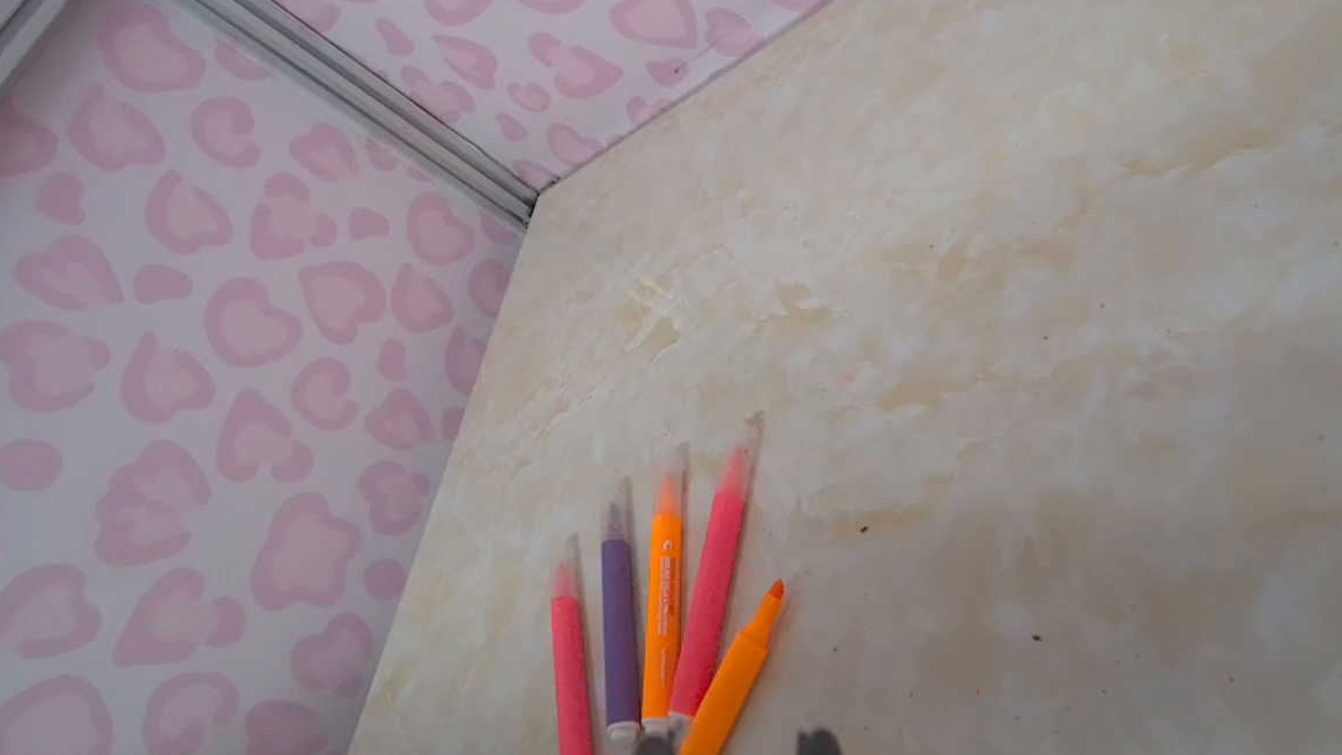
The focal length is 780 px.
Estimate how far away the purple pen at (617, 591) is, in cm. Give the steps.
Actual size ≈ 12.6 cm
Opposite edges: (614, 494), (624, 739)
Size in the image = √((624 − 614)² + (739 − 494)²) = 245 px
Depth = focal length × actual size ÷ size in the image = 780 × 12.6 ÷ 245 = 40.1 cm
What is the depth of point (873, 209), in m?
0.408
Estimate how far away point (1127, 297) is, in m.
0.285
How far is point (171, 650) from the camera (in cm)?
57.7
